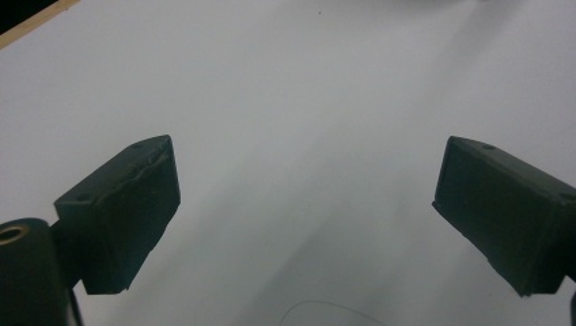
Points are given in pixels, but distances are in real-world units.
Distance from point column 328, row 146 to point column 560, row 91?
Roughly 4.8 in.
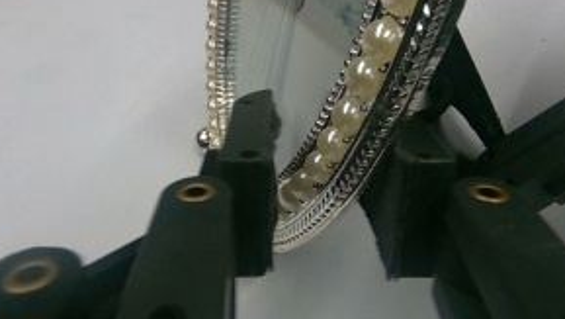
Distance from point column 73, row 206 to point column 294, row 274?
Roughly 3.8 in.
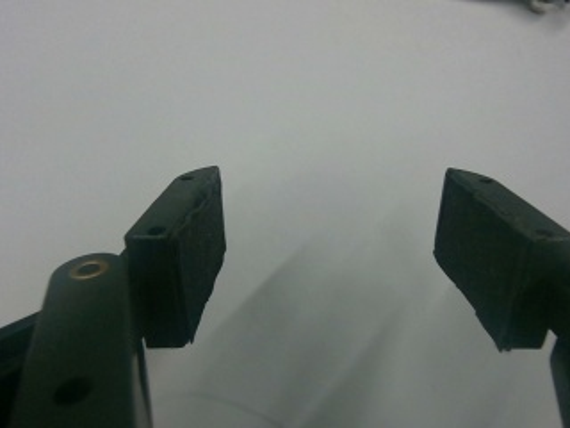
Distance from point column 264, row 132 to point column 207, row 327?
Roughly 3.2 in.
